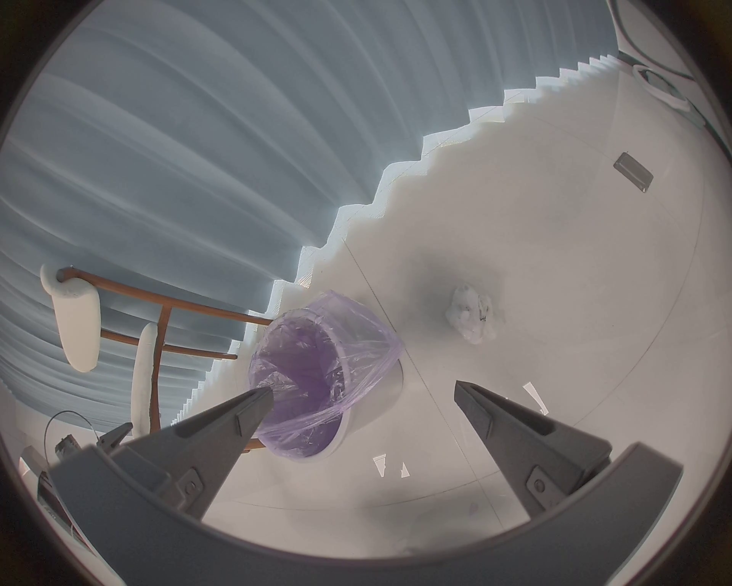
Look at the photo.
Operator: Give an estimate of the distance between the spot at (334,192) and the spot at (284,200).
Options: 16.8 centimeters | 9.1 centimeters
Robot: 16.8 centimeters
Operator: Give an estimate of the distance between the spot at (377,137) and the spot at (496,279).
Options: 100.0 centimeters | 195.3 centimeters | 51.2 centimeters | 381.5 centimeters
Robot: 51.2 centimeters
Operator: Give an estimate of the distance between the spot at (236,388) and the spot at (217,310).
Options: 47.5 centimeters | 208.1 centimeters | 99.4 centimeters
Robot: 47.5 centimeters
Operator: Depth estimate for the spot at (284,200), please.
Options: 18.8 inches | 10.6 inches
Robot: 18.8 inches
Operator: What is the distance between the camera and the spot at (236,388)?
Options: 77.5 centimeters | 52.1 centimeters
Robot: 77.5 centimeters
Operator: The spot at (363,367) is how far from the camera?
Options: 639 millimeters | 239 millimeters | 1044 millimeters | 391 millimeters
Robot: 239 millimeters
